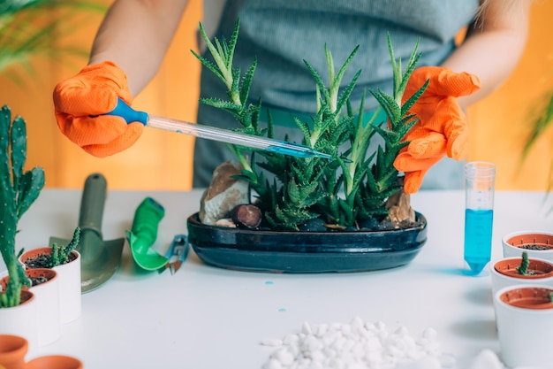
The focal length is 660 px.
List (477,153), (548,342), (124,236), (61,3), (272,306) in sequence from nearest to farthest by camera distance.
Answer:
(548,342), (272,306), (124,236), (61,3), (477,153)

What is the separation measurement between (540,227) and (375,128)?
0.39 meters

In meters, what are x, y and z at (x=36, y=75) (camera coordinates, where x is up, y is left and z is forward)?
(0.43, 0.95, 2.60)

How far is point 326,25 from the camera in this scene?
1.25 metres

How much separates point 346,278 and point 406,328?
183 mm

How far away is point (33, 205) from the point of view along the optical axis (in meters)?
1.25

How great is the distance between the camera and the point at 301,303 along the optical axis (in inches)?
32.2

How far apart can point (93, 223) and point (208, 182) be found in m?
0.43

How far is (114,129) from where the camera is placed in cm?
82

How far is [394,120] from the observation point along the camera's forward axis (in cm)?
89

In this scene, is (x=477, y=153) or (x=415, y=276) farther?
(x=477, y=153)

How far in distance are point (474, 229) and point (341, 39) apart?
0.51 meters

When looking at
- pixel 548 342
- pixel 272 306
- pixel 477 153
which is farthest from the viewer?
pixel 477 153

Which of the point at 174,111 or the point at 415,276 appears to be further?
the point at 174,111

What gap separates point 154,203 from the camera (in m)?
1.12

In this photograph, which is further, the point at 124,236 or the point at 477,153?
the point at 477,153

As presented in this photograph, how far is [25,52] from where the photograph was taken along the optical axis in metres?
1.92

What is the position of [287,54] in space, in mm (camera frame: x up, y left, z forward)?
(246, -21, 1247)

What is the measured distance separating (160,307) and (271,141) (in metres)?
0.25

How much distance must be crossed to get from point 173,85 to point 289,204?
211 cm

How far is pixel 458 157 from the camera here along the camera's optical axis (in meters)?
0.87

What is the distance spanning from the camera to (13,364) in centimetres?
58

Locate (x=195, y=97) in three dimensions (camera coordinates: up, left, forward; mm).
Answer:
(381, 356, 2893)
